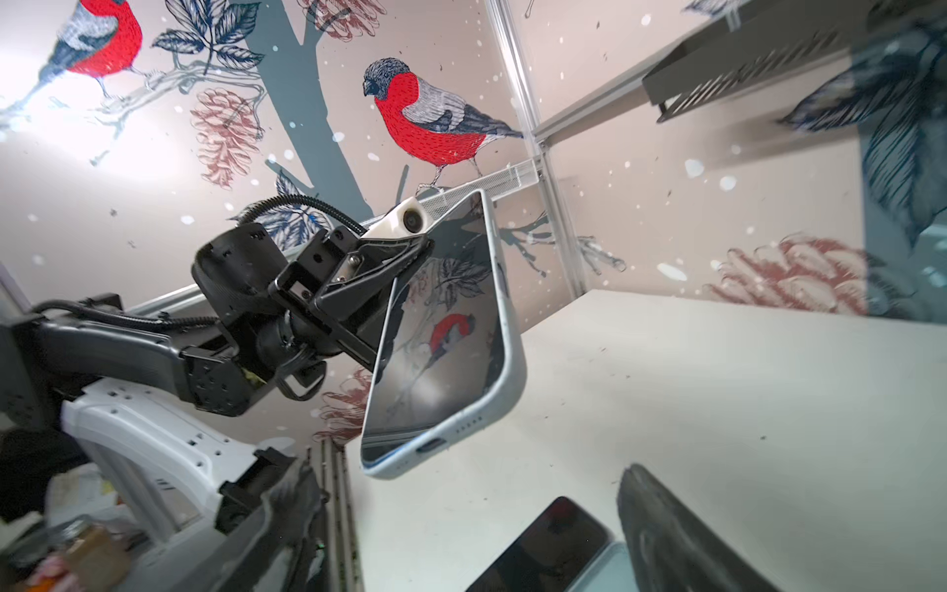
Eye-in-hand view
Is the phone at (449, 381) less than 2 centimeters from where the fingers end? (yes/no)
no

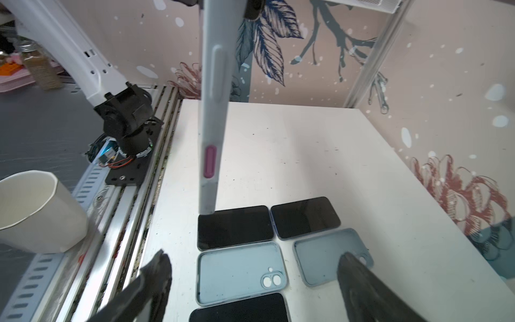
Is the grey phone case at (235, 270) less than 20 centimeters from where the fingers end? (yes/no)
no

